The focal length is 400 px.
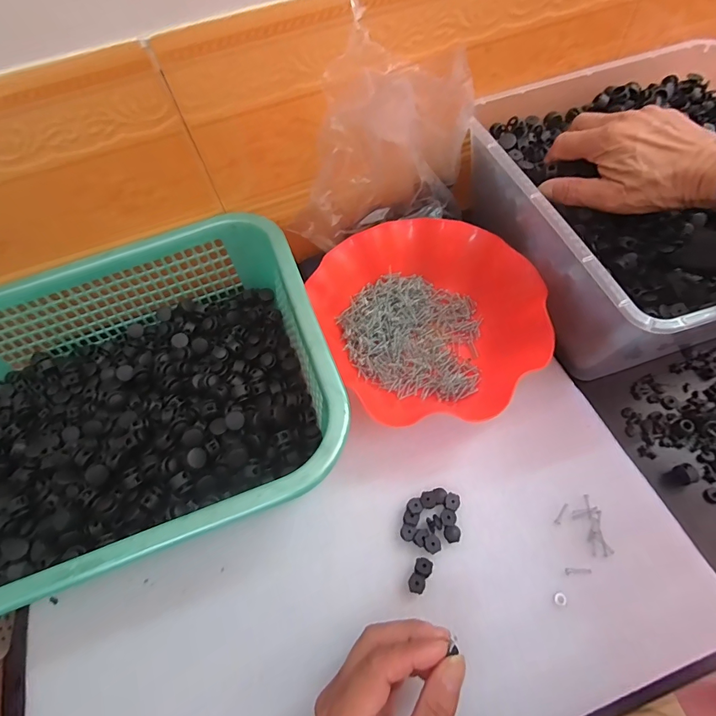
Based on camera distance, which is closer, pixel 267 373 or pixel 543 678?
pixel 543 678

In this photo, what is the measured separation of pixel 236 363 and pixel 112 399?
4.41 inches

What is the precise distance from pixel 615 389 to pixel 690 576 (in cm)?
16.1

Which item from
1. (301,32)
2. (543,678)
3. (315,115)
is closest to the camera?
(543,678)

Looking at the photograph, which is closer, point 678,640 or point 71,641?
point 678,640

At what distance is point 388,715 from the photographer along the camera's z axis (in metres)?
0.271

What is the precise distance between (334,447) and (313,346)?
85mm

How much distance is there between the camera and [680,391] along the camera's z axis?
1.286 ft

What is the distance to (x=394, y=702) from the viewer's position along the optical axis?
27.6cm

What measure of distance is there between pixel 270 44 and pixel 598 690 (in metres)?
0.533

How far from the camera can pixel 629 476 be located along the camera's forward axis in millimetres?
346

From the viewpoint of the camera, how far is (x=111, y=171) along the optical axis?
0.351 m

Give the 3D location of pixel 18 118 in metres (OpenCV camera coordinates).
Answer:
(-0.255, -0.180, 0.303)

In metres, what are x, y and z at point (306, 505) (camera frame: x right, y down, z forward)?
(-0.047, 0.135, 0.368)

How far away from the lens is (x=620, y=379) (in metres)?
0.398

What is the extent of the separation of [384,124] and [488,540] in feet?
1.183

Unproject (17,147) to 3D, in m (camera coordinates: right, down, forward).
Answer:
(-0.266, -0.165, 0.316)

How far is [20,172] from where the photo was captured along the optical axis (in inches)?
12.99

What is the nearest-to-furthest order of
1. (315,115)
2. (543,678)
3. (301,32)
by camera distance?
(543,678) → (301,32) → (315,115)

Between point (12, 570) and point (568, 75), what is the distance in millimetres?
683

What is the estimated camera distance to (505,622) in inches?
12.12

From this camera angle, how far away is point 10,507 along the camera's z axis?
0.328 m

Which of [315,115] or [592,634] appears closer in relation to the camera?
[592,634]
